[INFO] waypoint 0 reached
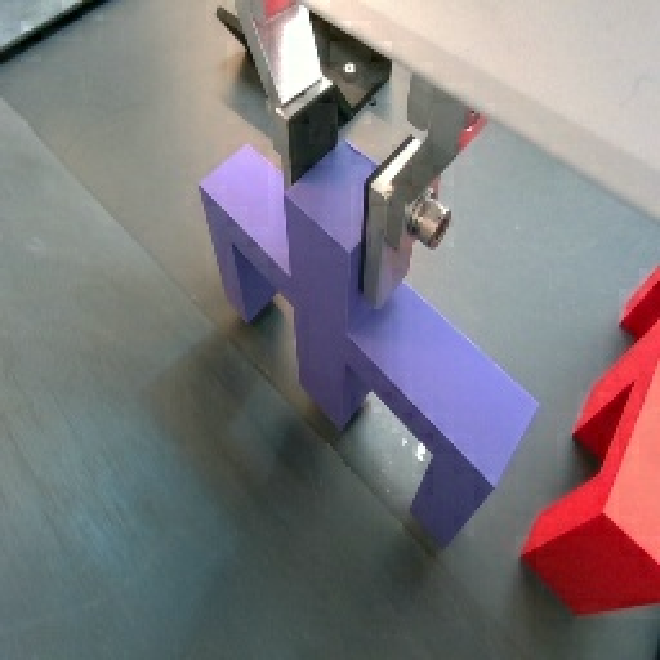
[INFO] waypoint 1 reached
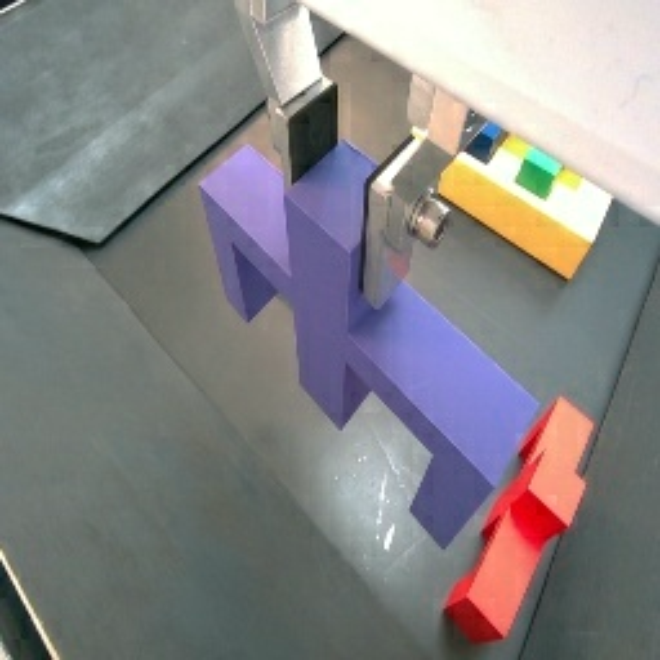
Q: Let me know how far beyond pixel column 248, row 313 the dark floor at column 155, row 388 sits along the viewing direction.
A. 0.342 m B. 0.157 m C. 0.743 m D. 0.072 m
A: B
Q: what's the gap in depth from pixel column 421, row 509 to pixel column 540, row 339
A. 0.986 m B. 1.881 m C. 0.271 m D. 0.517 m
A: C
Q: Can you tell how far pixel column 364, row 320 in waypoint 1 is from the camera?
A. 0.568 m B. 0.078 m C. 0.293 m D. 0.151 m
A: D
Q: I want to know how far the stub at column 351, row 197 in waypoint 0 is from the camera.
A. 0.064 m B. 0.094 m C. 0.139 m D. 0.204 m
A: C
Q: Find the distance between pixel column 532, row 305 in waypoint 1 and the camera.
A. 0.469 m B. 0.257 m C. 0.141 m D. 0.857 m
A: A
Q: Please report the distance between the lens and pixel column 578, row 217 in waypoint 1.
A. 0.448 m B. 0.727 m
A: A
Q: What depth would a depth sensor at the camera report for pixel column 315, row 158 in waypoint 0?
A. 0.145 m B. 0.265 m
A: A
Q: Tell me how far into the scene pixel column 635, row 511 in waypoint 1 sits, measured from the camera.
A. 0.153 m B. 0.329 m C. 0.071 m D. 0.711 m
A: B
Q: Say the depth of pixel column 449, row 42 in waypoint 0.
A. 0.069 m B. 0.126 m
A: A
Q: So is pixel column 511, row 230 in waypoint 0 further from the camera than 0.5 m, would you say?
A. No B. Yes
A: A
